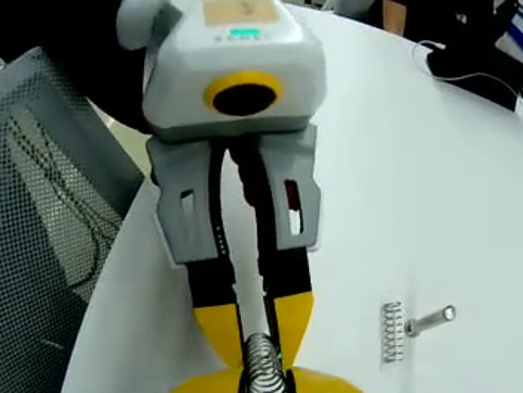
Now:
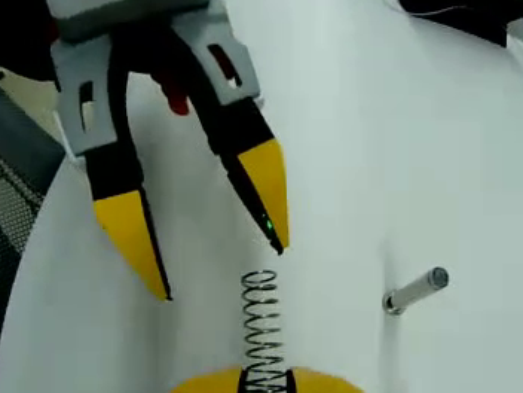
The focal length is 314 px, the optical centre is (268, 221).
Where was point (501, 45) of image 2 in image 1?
[511, 109]
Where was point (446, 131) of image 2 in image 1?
[458, 194]
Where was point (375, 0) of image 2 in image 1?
[406, 60]
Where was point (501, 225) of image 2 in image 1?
[494, 274]
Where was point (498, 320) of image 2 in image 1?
[485, 347]
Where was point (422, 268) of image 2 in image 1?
[437, 305]
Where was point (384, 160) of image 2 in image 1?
[410, 217]
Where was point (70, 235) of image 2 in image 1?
[153, 254]
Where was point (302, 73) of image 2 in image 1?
[349, 133]
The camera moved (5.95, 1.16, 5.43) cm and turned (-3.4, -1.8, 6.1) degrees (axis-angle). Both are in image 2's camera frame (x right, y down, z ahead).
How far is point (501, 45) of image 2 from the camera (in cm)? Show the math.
In image 1: (511, 109)
Lens distortion: too large to triangulate
Depth by eye ≈ 39.2 cm
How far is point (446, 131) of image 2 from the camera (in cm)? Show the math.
In image 1: (458, 194)
Lens distortion: too large to triangulate
Depth by eye ≈ 26.1 cm
